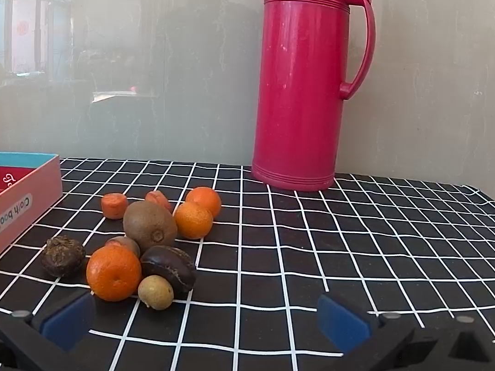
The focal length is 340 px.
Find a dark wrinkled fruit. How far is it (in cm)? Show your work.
Pixel: (170, 263)
Edge pixels: (146, 251), (194, 284)
Size in pixels = √((194 − 146)² + (284 − 251)²) = 58 px
True size ≈ 4.4 cm
Distance from the camera = focal length × true size ÷ size in pixels = 340 × 4.4 ÷ 58 = 25.8 cm
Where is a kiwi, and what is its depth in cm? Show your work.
Pixel: (150, 223)
Edge pixels: (124, 231), (173, 218)
Size in pixels = √((173 − 124)² + (231 − 218)²) = 51 px
True size ≈ 4.7 cm
Distance from the camera = focal length × true size ÷ size in pixels = 340 × 4.7 ÷ 51 = 31.3 cm
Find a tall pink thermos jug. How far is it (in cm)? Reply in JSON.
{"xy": [303, 91], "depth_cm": 43.6}
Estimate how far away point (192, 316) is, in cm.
24.7
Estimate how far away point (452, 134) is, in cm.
53.4
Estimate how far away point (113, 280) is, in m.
0.240
